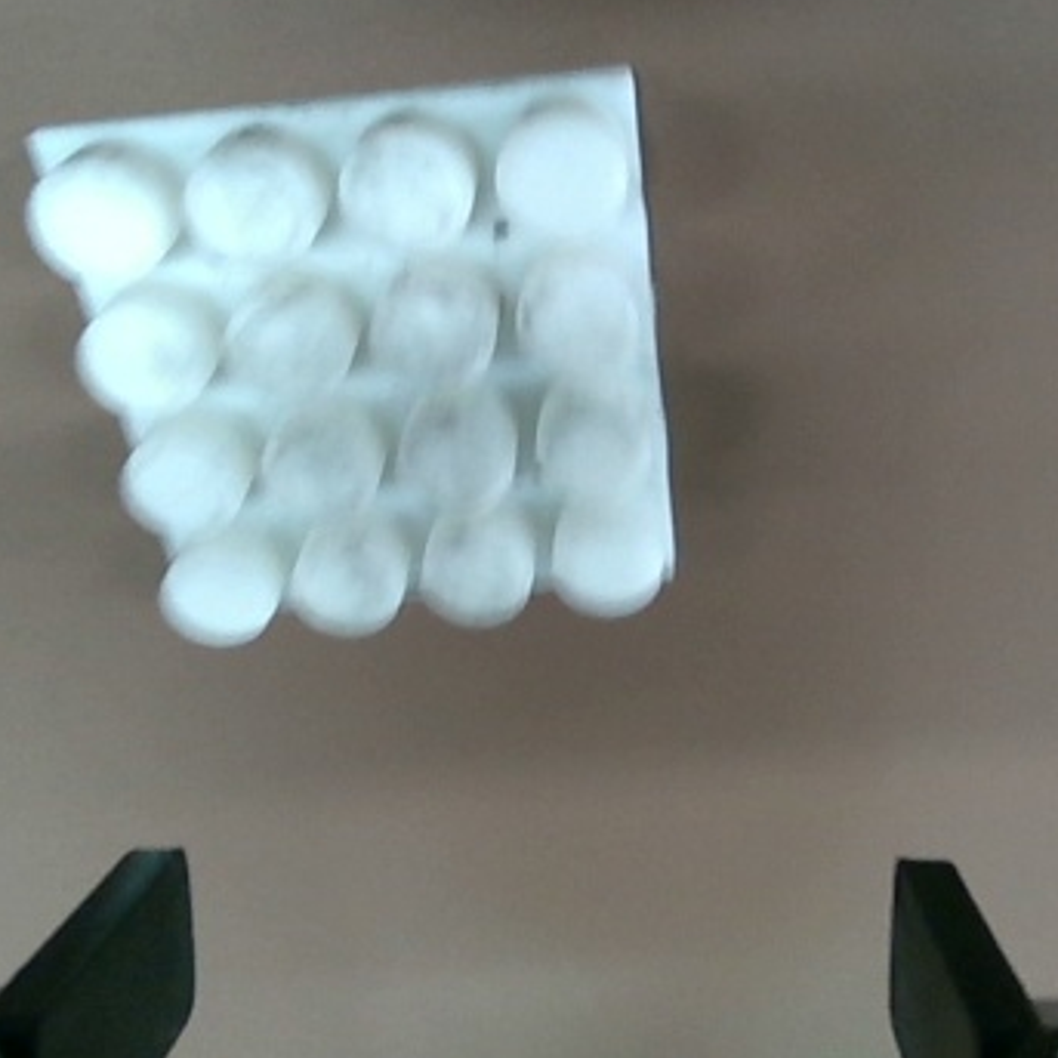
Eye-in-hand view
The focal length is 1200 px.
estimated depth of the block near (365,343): 10.5 in
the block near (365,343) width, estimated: 4.9 in
